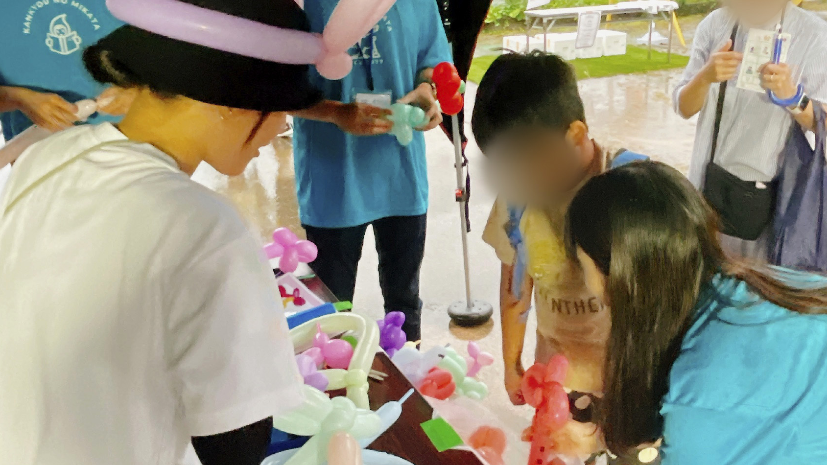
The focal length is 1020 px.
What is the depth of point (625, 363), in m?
1.40
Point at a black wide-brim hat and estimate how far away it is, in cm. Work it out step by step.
Location: (206, 61)
Opposite edges: (88, 48), (306, 65)
Size in pixels = √((306 - 88)² + (65 - 48)²) = 219 px
Actual size ≈ 27.1 cm
Distance from the camera = focal length · actual size / size in pixels = 1020 · 27.1 / 219 = 126.2 cm
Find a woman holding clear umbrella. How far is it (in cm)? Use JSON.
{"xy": [764, 96], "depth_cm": 243.9}
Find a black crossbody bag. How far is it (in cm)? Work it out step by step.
Location: (735, 191)
Opposite edges: (735, 24), (748, 240)
Size in pixels = √((748 - 735)² + (240 - 24)²) = 216 px
Actual size ≈ 52.9 cm
Distance from the camera = focal length · actual size / size in pixels = 1020 · 52.9 / 216 = 249.8 cm
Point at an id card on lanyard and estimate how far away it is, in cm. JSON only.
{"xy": [363, 57], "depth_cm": 249.1}
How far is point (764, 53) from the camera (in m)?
2.43
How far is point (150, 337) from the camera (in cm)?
123.5
